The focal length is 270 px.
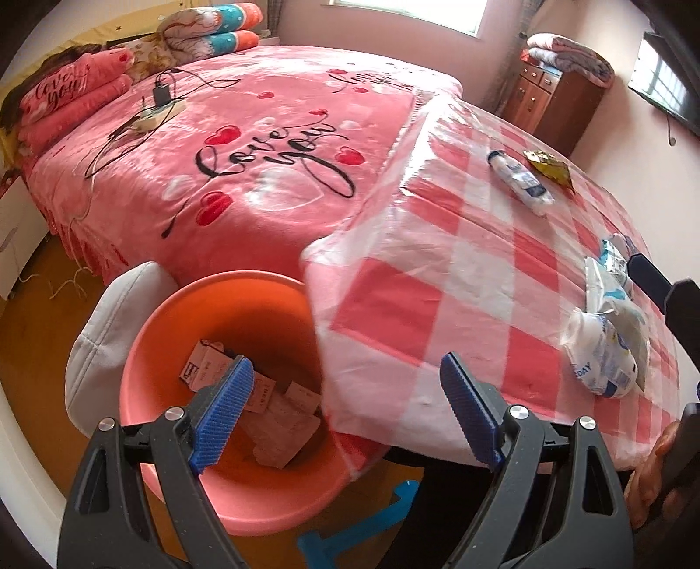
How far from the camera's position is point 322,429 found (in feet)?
1.083

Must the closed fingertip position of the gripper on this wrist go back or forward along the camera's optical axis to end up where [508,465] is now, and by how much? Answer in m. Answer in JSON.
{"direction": "back", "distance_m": 0.084}

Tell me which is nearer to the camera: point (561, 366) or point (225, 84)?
point (561, 366)

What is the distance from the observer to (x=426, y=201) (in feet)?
0.695

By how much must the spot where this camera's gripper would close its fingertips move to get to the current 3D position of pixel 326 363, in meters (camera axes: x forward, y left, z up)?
(0.006, 0.010, -0.006)

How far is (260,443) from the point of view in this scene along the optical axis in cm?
31.4

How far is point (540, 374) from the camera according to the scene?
0.142 metres

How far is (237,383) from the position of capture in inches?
3.70

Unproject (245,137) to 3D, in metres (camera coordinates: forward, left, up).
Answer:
(0.428, 0.191, 0.282)

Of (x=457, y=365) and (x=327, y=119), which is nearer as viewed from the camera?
(x=457, y=365)

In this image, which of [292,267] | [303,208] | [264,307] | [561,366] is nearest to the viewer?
[561,366]

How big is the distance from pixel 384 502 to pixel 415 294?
62.9 centimetres

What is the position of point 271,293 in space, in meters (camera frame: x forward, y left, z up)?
(0.239, 0.067, -0.007)

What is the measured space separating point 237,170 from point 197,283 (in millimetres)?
220

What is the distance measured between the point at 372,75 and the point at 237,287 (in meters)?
0.970

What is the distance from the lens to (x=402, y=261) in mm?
173

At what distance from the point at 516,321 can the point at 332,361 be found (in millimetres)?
131

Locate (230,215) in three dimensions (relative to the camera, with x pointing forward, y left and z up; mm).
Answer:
(293, 138, 85)

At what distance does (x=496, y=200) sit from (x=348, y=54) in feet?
4.898

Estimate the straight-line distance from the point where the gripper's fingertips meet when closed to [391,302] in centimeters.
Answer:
4.6

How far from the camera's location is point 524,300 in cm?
17.2

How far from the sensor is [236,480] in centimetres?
21.1

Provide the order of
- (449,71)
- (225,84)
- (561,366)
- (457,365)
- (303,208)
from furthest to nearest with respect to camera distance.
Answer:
(449,71) → (225,84) → (303,208) → (561,366) → (457,365)

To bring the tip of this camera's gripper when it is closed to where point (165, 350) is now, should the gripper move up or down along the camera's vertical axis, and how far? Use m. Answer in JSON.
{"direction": "down", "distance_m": 0.027}

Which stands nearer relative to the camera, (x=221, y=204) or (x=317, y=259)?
(x=317, y=259)

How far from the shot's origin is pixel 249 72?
2.370 feet

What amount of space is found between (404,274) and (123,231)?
457 mm
